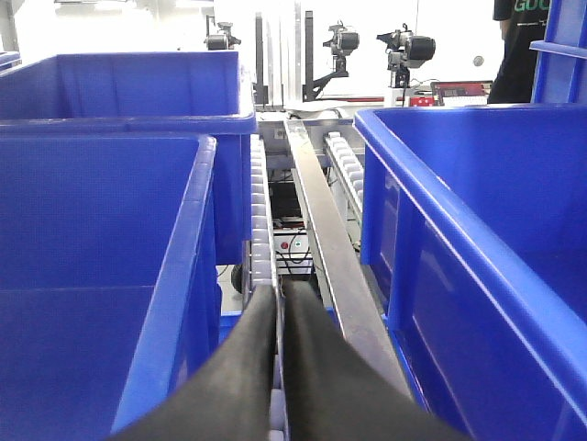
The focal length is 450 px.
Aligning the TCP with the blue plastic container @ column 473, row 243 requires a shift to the right.
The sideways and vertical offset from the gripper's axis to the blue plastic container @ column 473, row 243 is 90 mm right and 26 mm down.
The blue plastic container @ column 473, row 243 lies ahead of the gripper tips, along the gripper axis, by 90 mm.
